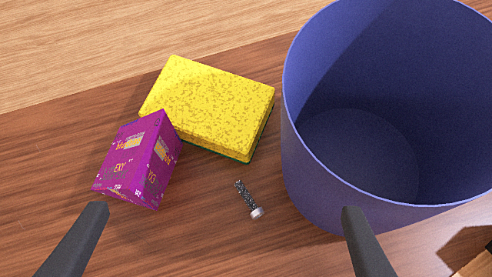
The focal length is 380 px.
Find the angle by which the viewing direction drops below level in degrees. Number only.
68
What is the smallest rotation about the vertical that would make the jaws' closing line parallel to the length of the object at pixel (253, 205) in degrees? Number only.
57
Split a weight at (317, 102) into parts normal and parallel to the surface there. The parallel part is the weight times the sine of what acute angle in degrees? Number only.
86
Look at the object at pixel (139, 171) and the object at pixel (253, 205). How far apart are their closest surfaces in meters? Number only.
0.06
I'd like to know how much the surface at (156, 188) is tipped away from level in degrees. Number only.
90
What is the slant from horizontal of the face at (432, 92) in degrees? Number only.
88
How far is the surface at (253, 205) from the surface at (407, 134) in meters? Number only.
0.15
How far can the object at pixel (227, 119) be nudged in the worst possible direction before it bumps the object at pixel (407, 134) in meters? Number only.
0.02
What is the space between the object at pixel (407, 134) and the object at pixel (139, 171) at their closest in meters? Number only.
0.09
